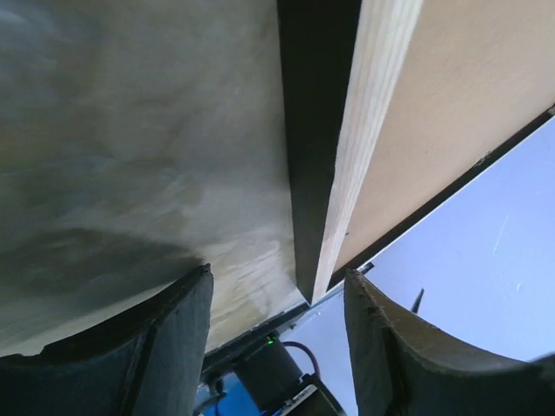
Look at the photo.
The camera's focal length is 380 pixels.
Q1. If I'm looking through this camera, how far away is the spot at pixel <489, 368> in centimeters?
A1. Roughly 4 centimetres from the viewpoint.

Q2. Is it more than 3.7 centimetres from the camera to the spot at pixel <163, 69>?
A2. yes

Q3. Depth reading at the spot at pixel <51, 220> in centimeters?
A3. 8 centimetres.

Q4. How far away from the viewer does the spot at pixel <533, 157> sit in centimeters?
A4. I'd estimate 50 centimetres.

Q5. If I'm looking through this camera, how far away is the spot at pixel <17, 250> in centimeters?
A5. I'd estimate 8 centimetres.

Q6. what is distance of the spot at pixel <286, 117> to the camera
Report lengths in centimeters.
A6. Looks like 10 centimetres.

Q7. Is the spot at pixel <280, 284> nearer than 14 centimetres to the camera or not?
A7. no

